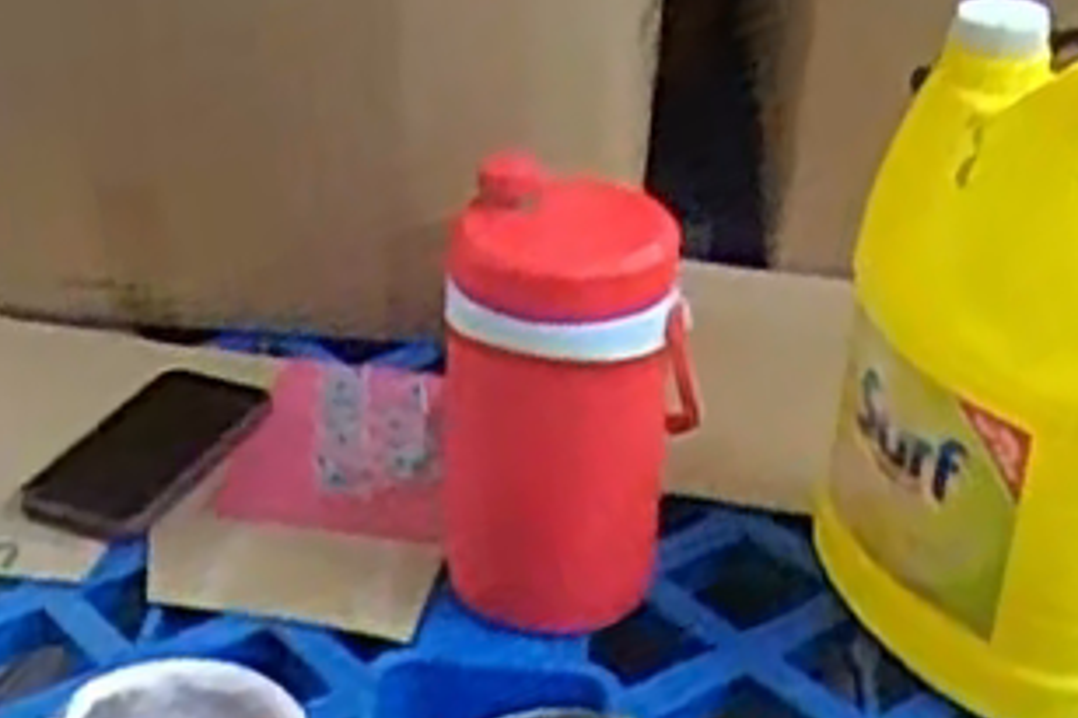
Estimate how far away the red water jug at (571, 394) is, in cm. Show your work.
Edge pixels: (571, 174), (571, 634)
Real size across the line of sight ≈ 22.6 cm
Size in pixels = 634 - 174 = 460 px
Focal length ≈ 2030 px
Distance = focal length * real size / size in pixels = 2030 * 22.6 / 460 = 99.7 cm
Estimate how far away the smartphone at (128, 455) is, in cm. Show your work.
Edge pixels: (59, 529), (238, 380)
Real size across the line of sight ≈ 13.4 cm
Size in pixels = sqrt((238 - 59)^2 + (529 - 380)^2) = 233 px
Distance = focal length * real size / size in pixels = 2030 * 13.4 / 233 = 116.7 cm
